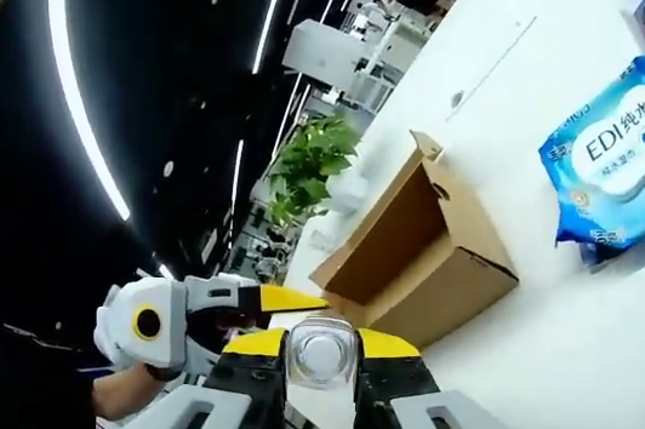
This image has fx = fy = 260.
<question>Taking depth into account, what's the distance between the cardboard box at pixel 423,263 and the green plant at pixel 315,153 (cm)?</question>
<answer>47.2 cm.</answer>
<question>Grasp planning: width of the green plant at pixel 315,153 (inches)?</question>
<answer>6.0 in.</answer>
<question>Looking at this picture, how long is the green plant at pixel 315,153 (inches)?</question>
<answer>15.1 in.</answer>
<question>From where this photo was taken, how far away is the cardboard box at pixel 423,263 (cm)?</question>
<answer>34.3 cm.</answer>
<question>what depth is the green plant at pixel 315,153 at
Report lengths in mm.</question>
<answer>716 mm.</answer>
